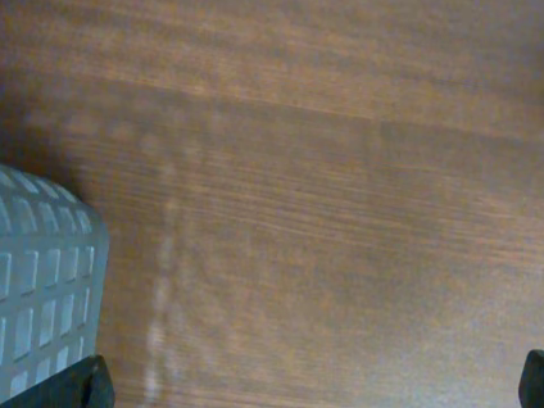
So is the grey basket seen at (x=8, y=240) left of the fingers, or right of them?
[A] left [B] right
[A] left
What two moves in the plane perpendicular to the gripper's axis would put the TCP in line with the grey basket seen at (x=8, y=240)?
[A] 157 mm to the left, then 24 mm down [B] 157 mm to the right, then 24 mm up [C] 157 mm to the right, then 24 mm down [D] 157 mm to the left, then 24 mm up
[A] 157 mm to the left, then 24 mm down
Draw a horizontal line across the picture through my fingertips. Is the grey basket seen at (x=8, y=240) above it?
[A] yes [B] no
[A] yes
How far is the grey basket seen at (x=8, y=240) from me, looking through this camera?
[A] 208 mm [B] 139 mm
[A] 208 mm
